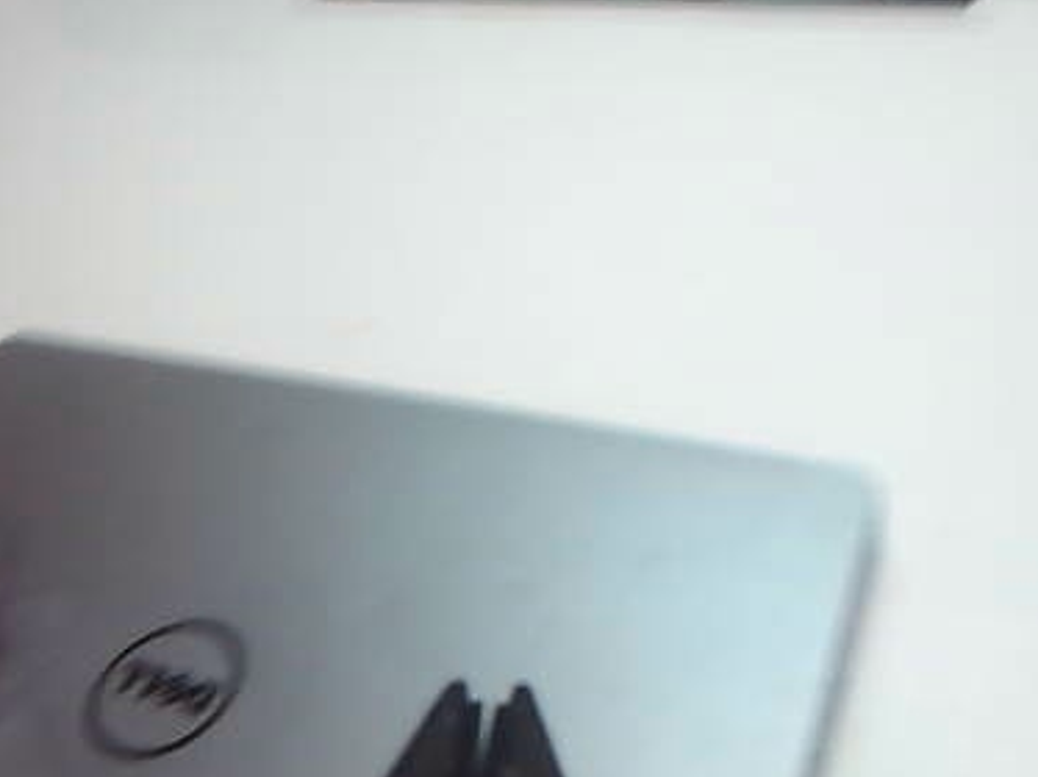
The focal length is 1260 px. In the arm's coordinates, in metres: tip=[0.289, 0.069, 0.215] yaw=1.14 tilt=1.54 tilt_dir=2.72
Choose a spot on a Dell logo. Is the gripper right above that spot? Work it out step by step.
Dell logo: at (162, 686)
Going straight down, the gripper lands: below the picture
Offset right in the picture ≈ -0.135 m
Offset up in the picture ≈ 0.146 m
Picture right, in the arm's axes = (cos(yaw), sin(yaw)) = (cos(1.14), sin(1.14)) = (0.418, 0.909)
Picture up, in the arm's axes = (-sin(yaw), cos(yaw)) = (-0.909, 0.418)
Move = offset right * picture right + offset up * picture up = -0.135 * (0.418, 0.909) + 0.146 * (-0.909, 0.418) = (-0.189, -0.062) m
Goal = tip + move = (0.289, 0.069) + (-0.189, -0.062) = (0.100, 0.007) m
Distance to move = sqrt((-0.189)^2 + (-0.062)^2) = 0.199 m
Lined up (within 0.02 m)? 0.199 >= 0.02, so no
